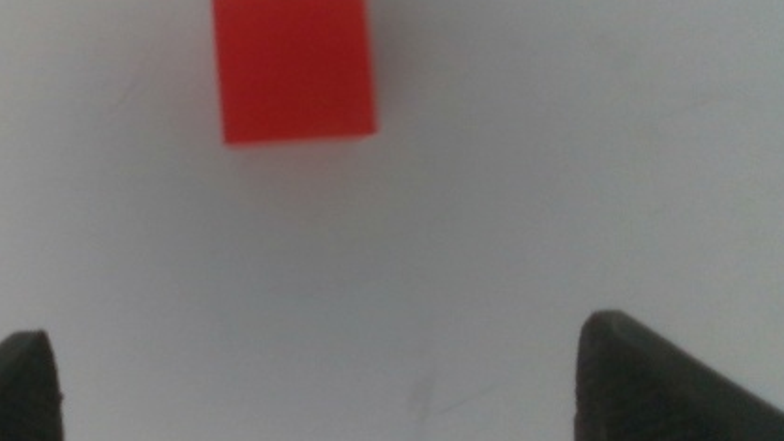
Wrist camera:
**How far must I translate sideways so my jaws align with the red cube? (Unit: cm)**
About 0.6 centimeters to the left, I think.

